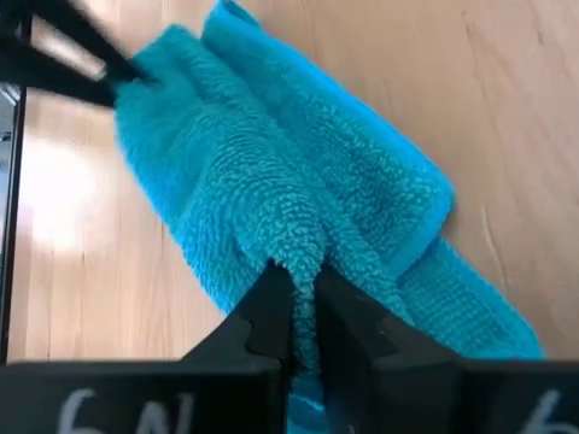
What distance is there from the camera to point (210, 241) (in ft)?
0.39

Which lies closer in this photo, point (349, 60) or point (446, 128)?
point (446, 128)

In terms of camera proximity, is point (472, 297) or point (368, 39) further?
point (368, 39)

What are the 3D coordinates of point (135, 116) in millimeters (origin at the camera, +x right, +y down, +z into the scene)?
(-59, -39, 146)

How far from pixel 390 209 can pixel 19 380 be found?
98 millimetres

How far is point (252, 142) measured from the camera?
12.4 cm

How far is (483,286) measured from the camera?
103 millimetres

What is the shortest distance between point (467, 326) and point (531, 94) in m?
0.06

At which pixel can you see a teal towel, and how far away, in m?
(280, 206), 0.107 m

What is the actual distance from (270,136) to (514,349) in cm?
9.0

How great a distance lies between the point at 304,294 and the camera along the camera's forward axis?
93 millimetres

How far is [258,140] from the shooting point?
0.13m

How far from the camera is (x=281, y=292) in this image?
0.08 meters

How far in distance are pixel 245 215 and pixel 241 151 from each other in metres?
0.02

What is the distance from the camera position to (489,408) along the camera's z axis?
0.04 meters

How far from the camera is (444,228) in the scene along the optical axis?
0.11 m

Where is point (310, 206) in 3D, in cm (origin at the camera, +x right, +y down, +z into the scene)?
(0.6, -0.3, 10.7)

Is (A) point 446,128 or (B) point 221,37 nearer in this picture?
(A) point 446,128
